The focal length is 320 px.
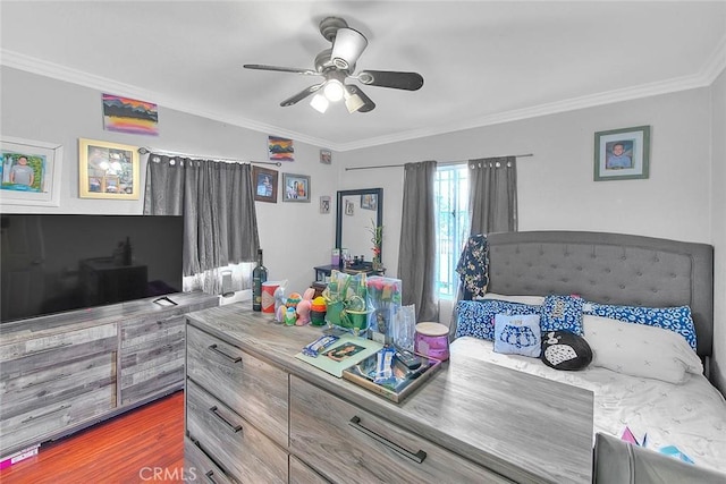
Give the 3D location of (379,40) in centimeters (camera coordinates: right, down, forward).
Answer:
(10, -122, 196)

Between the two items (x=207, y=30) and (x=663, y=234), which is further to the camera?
(x=663, y=234)

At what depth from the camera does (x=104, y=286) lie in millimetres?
2475

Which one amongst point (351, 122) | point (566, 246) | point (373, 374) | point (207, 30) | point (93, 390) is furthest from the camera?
point (351, 122)

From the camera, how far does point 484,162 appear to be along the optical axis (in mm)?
3324

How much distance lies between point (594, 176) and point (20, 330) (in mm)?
4375

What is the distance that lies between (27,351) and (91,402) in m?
0.53

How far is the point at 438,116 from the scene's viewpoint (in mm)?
3320

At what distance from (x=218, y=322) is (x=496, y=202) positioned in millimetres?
2774

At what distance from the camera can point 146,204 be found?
9.36 feet

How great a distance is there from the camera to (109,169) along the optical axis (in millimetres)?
2633

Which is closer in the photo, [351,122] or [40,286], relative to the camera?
[40,286]

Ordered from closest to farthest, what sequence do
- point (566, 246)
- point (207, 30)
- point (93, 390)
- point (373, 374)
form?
1. point (373, 374)
2. point (207, 30)
3. point (93, 390)
4. point (566, 246)

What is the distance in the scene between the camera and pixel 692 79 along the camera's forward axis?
2373 mm

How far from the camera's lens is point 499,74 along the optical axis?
7.82ft

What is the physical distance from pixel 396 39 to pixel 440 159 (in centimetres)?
191

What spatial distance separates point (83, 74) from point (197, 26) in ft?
4.22

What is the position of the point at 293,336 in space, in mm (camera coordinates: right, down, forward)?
(-290, 392, 1351)

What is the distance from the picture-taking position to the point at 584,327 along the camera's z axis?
7.55ft

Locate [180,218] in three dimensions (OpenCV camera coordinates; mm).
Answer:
(-1618, -212, 2885)

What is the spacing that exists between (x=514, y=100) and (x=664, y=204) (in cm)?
143

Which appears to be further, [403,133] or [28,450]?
[403,133]

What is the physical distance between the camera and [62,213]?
7.83 feet
